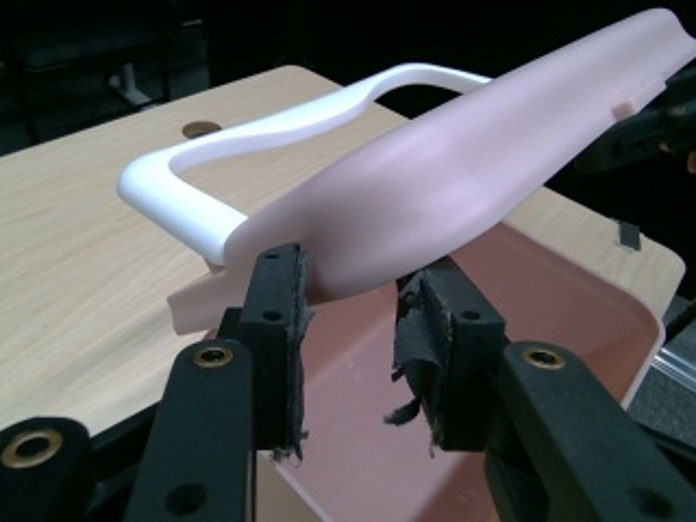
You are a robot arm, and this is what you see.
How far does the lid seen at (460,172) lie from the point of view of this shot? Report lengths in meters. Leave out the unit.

0.100

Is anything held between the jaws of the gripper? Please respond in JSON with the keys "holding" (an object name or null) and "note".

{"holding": null, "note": "The jaws are open with nothing clamped between them; whether their tips touch the pink panel is unclear."}

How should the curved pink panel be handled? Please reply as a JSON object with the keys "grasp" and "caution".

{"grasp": "Close the jaws across a thin edge of the panel.", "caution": "Use moderate force and move slowly, as the smooth surface may slip."}

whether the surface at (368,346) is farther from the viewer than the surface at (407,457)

Yes.

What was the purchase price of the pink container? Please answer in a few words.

Cannot be determined from the photo.

